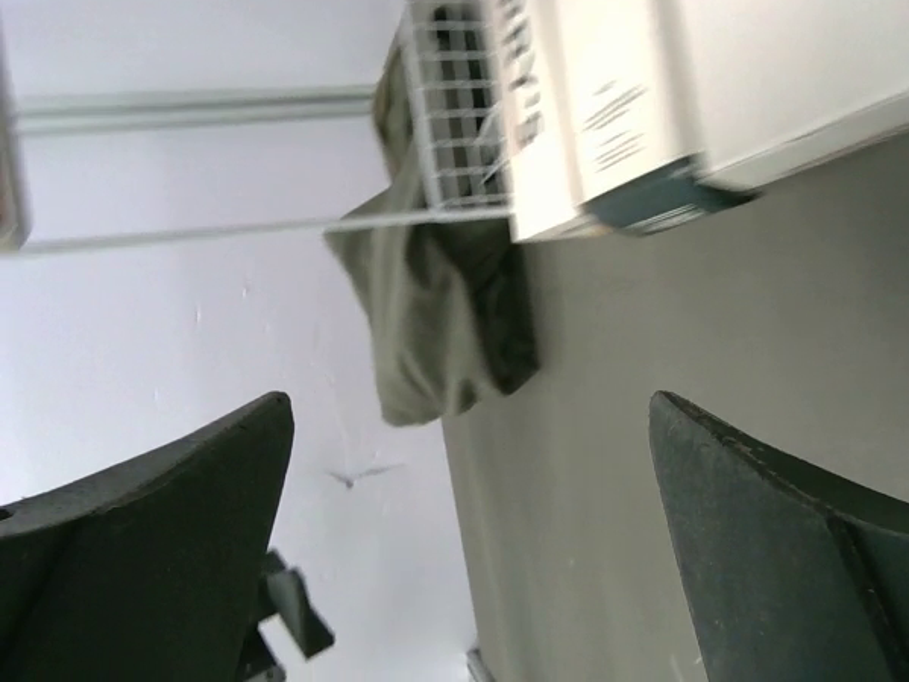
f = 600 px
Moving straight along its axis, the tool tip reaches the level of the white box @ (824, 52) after 31mm.
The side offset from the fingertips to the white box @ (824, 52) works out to 68mm to the right.
